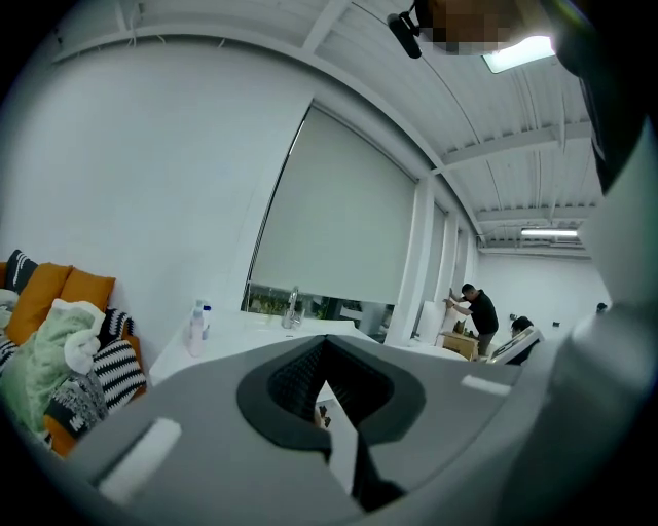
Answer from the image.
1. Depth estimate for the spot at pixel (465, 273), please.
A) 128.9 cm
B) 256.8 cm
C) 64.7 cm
B
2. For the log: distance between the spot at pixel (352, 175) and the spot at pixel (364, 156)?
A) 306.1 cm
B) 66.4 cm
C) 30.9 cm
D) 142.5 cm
C
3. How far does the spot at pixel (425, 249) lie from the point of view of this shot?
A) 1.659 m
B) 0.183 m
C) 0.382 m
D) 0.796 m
A
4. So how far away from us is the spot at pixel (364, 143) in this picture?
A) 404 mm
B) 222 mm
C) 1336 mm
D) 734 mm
C
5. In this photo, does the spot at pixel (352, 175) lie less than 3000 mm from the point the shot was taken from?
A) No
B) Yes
B
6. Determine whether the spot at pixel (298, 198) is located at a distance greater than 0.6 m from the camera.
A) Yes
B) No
A
